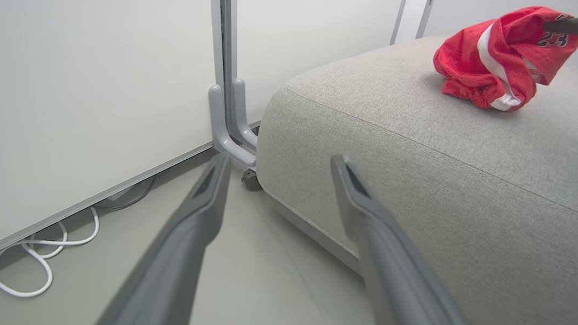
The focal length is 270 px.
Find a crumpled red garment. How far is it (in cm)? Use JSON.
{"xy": [463, 63], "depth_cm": 37.0}
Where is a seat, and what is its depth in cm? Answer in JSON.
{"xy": [430, 172], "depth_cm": 31.7}
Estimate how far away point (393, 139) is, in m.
0.35
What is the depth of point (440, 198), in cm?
31.1
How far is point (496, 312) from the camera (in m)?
0.30
